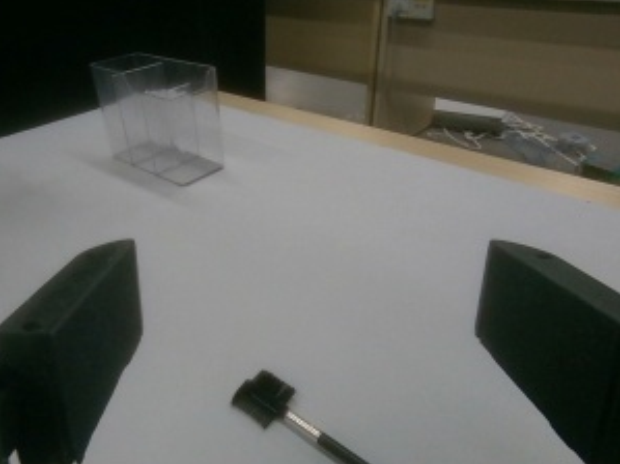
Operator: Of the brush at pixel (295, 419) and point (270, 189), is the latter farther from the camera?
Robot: Yes
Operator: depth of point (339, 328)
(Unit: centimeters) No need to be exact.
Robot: I'd say 28 cm.
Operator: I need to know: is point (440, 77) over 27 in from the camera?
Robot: Yes
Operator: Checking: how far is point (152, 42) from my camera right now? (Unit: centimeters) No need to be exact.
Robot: Depth: 108 cm.
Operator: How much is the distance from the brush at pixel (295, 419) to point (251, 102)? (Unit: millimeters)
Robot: The distance is about 566 mm.
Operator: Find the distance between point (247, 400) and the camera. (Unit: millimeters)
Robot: It's 227 mm away.
